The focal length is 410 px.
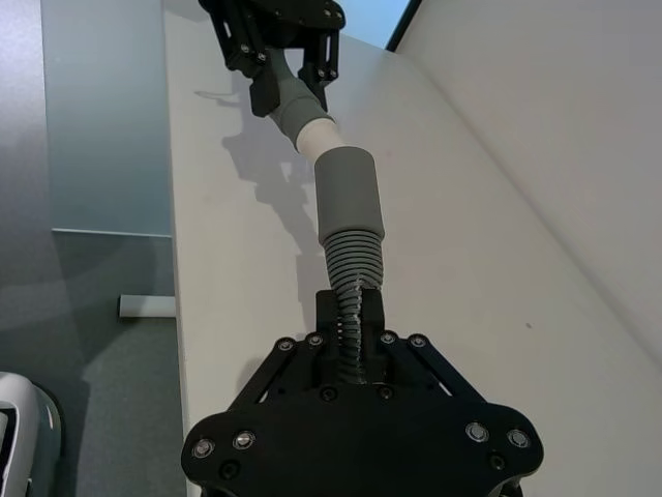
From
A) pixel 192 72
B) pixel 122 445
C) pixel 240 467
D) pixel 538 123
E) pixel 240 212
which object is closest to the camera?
pixel 240 467

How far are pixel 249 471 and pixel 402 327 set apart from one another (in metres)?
0.254

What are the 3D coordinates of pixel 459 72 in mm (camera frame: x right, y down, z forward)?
(243, -334, 772)

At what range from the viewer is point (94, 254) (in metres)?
1.150

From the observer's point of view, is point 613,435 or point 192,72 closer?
point 613,435

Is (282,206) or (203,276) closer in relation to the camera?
(203,276)

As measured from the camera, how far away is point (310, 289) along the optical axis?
12.60 inches

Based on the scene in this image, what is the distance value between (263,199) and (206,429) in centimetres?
28.2

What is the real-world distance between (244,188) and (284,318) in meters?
0.139

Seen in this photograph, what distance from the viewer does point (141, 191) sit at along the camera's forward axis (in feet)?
3.732

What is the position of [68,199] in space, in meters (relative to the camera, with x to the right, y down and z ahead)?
(-0.721, -0.133, 1.101)

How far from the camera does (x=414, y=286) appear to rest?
0.370 m

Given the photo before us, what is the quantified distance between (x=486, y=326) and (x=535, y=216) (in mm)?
223

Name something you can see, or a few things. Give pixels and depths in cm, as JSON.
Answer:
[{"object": "socket hose", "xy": [352, 271], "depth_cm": 16.8}]

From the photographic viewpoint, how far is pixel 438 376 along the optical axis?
13.7cm

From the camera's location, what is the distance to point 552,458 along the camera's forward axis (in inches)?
11.63

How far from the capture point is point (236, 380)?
25.1 centimetres

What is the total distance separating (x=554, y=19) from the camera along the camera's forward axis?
1.896ft
